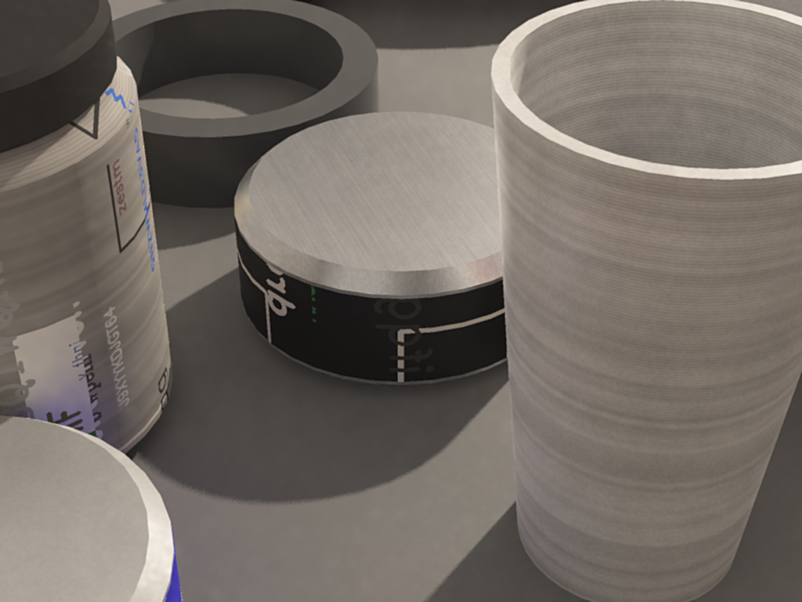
| the cup seen at (648, 282) depth | 22.1 cm |
| depth to the spot at pixel (156, 196) | 40.2 cm |
| Euclidean the cup seen at (648, 282)–the can seen at (377, 248) | 11.2 cm |
| depth of the spot at pixel (688, 89) | 26.6 cm |
| the can seen at (377, 248) depth (from camera) | 32.2 cm |
| the spot at pixel (732, 69) camera depth | 26.1 cm |
| the spot at pixel (363, 155) / the spot at pixel (732, 69) distance | 12.1 cm |
